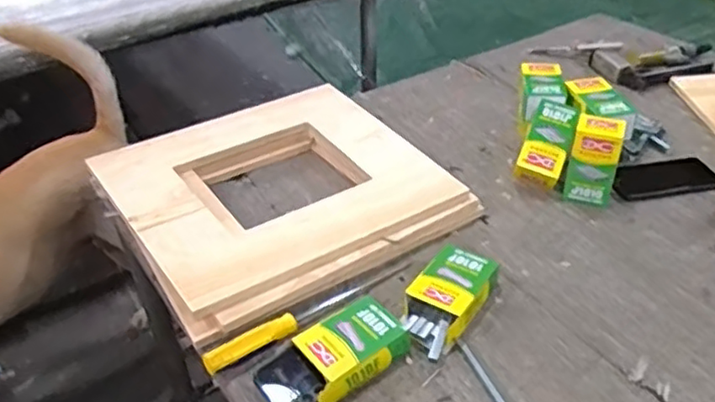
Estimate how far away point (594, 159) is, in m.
0.94
